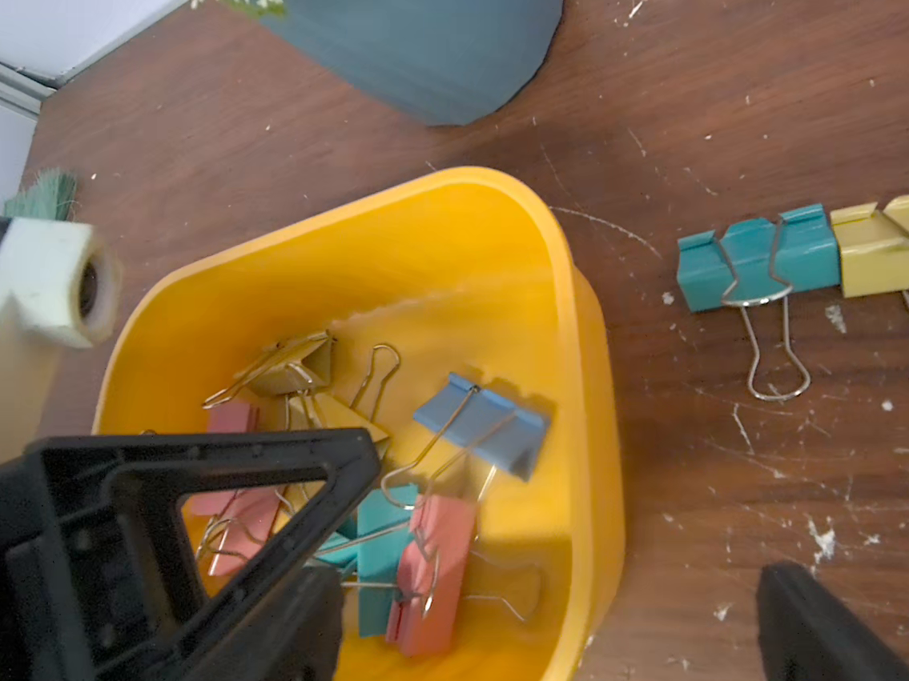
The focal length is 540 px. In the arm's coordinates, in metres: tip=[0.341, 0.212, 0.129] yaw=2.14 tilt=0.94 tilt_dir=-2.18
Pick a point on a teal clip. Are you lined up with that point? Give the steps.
Teal clip: pixel (758, 257)
Going straight down, the gripper lands at: (675, 564)
Gap right in the image ≈ 0.041 m
Gap up in the image ≈ 0.092 m
Image right, in the arm's axes = (cos(yaw), sin(yaw)) = (cos(2.14), sin(2.14)) = (-0.539, 0.842)
Image up, in the arm's axes = (-sin(yaw), cos(yaw)) = (-0.842, -0.539)
Move = gap right · image right + gap up · image up = 0.041 · (-0.539, 0.842) + 0.092 · (-0.842, -0.539) = (-0.100, -0.015) m
Goal = tip + move = (0.341, 0.212) + (-0.100, -0.015) = (0.241, 0.197) m
Distance to move = √((-0.100)² + (-0.015)²) = 0.101 m
Lined up (within 0.02 m)? 0.101 ≥ 0.02, so no
